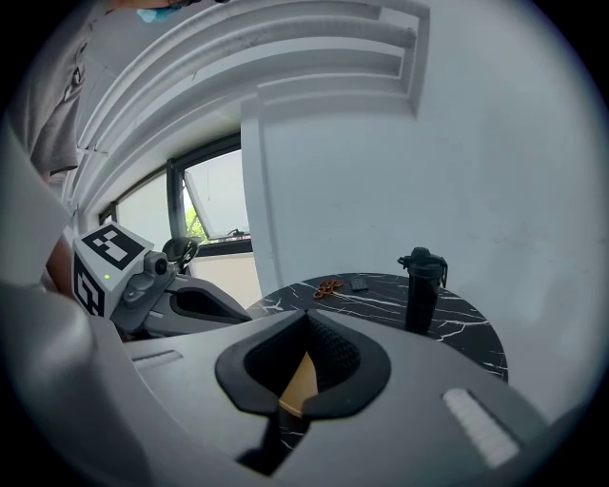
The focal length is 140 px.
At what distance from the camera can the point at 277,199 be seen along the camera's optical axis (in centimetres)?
72.3

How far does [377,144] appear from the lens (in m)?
0.635

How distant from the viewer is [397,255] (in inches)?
28.12

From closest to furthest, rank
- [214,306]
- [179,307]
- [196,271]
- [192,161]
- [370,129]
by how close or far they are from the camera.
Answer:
[179,307] → [214,306] → [370,129] → [192,161] → [196,271]

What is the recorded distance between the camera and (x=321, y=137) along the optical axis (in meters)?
0.654

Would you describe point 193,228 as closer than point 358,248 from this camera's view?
No

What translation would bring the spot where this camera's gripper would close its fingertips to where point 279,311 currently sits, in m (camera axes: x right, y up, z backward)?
(-0.092, -0.207, -0.380)

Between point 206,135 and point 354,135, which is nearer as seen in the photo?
point 354,135

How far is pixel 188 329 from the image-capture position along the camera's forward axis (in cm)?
9.3

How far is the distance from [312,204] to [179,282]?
650 mm

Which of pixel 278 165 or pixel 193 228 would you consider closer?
pixel 278 165

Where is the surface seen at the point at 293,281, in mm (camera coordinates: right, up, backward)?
(-72, -228, -785)

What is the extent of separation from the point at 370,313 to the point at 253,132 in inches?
38.62

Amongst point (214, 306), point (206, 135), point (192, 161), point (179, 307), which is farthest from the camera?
point (192, 161)

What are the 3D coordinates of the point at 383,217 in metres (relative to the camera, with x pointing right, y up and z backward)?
(0.406, 0.121, -0.693)

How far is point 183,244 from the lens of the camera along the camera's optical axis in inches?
26.01

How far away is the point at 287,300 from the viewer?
1.853ft

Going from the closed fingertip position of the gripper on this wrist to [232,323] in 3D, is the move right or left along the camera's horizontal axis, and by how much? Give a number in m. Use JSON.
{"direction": "left", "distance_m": 0.065}

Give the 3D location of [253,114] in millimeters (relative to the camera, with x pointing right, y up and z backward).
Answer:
(-297, 709, -625)

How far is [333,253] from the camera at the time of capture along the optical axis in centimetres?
74.5

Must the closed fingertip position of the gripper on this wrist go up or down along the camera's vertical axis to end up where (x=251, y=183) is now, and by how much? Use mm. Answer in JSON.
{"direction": "up", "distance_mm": 349}

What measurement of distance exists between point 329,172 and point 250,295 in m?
1.103

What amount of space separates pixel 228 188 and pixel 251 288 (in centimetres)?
87.4

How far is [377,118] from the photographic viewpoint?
0.609 meters

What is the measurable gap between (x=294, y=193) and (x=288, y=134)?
0.332m

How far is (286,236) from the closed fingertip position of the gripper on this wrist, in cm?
65.4

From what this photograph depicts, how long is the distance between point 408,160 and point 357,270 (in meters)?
0.681
